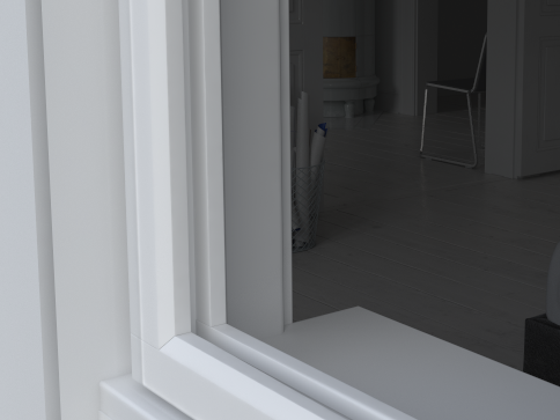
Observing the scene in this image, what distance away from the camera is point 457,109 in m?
8.33

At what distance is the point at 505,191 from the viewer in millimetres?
5193

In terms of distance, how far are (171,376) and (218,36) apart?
0.22 metres

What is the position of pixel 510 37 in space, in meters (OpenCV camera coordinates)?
(1.23, -0.92, 5.35)

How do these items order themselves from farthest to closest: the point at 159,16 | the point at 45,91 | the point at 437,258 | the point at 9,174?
1. the point at 437,258
2. the point at 9,174
3. the point at 45,91
4. the point at 159,16

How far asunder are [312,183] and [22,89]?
3.05 metres

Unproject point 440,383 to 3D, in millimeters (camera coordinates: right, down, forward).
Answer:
(112, 121, 720)

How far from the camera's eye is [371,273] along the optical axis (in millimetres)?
3838

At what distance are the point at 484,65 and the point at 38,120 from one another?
524 cm

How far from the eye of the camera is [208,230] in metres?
0.68

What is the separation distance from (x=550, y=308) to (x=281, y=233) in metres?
1.64

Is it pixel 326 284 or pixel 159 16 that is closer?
pixel 159 16

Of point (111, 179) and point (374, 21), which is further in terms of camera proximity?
point (374, 21)

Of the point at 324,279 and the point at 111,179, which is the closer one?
the point at 111,179

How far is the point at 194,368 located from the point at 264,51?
25 centimetres

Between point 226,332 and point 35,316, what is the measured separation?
0.65 m

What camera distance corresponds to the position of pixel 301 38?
446 cm

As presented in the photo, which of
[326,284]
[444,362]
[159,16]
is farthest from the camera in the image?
[326,284]

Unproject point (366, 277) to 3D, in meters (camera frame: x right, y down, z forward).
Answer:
(0.32, 0.25, 3.79)

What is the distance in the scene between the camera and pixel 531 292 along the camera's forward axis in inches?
140

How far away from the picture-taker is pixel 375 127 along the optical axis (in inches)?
290

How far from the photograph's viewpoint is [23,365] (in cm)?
133

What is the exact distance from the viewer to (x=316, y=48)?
14.9 feet
